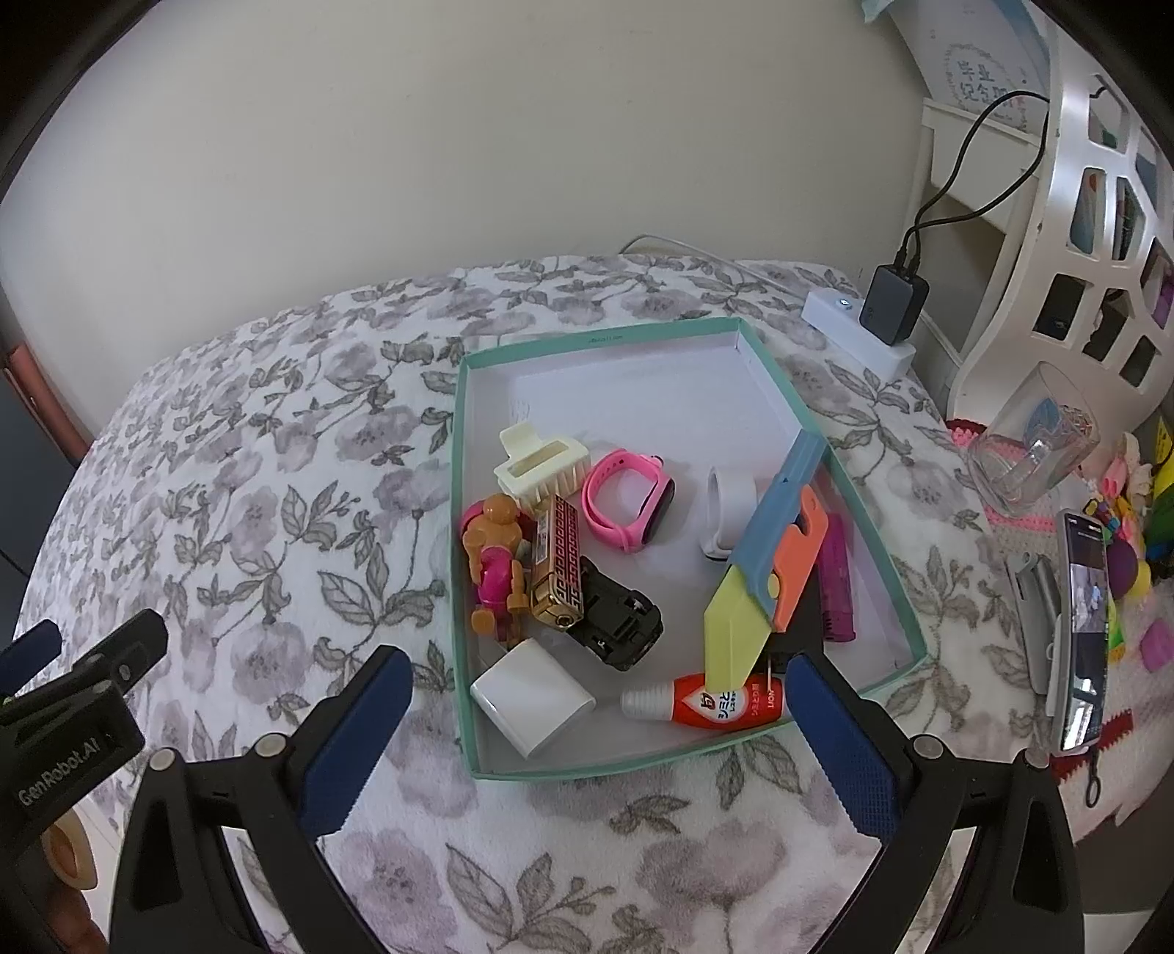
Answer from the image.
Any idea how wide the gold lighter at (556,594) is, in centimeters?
roughly 2.3 cm

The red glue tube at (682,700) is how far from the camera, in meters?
roughly 0.190 m

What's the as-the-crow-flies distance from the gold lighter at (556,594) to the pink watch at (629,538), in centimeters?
roughly 6.3 cm

